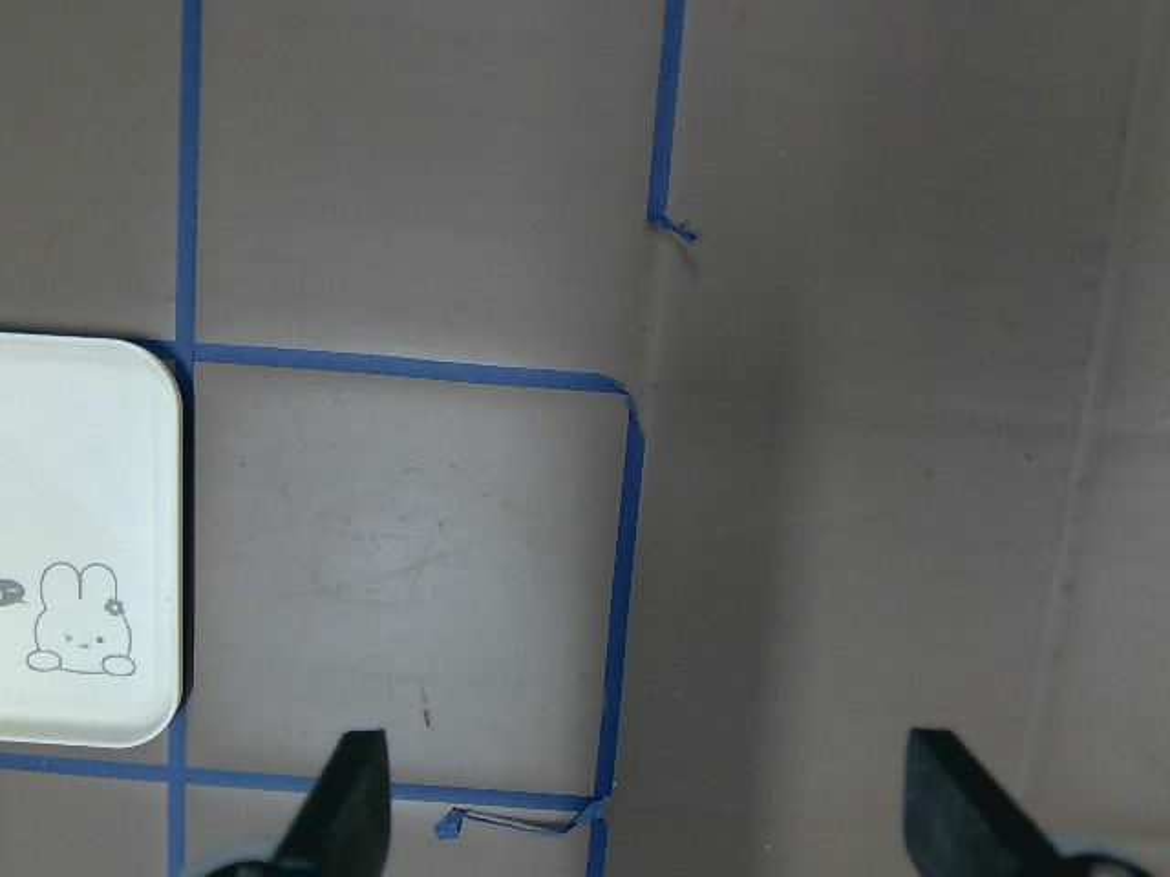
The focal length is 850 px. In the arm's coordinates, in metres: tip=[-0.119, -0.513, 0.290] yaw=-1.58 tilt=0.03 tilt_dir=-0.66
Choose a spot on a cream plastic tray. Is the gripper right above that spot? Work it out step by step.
Cream plastic tray: pixel (92, 437)
Going straight down, the gripper lands at: (607, 498)
Error right in the picture ≈ -0.273 m
Error up in the picture ≈ 0.037 m
Picture right, in the arm's axes = (cos(yaw), sin(yaw)) = (cos(-1.58), sin(-1.58)) = (-0.009, -1.000)
Picture up, in the arm's axes = (-sin(yaw), cos(yaw)) = (1.000, -0.009)
Move = error right * picture right + error up * picture up = -0.273 * (-0.009, -1.000) + 0.037 * (1.000, -0.009) = (0.039, 0.273) m
New position = tip + move = (-0.119, -0.513) + (0.039, 0.273) = (-0.080, -0.240) m
Length of the move = sqrt(0.039^2 + 0.273^2) = 0.276 m
Lined up (within 0.02 m)? 0.276 >= 0.02, so no
